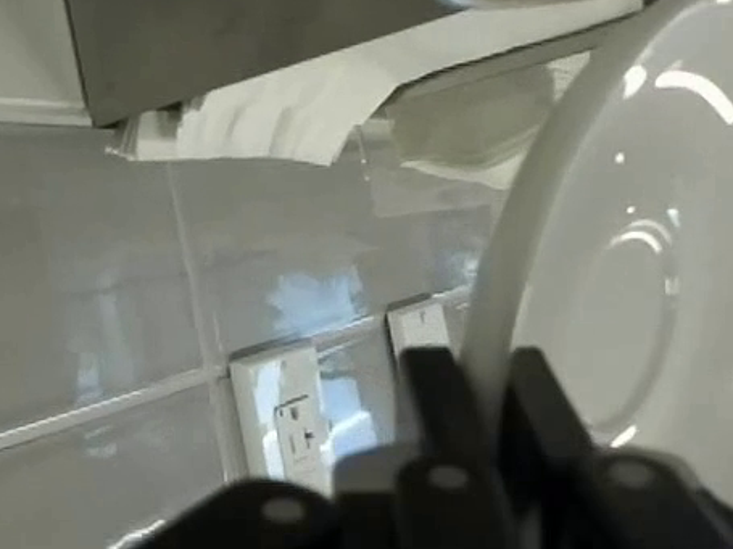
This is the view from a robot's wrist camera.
<question>I'd like the distance from the camera to pixel (115,208).
[A] 41 mm
[B] 417 mm
[C] 193 mm
[D] 89 mm</question>
<answer>B</answer>
<question>Tell me how far into the scene pixel (601,227) sits, measured from the camera.
[A] 105 mm
[B] 395 mm
[C] 54 mm
[D] 204 mm</question>
<answer>D</answer>
<question>Find the real distance, not the image one, between pixel (601,227) and pixel (203,173).
[A] 629 mm
[B] 288 mm</question>
<answer>B</answer>
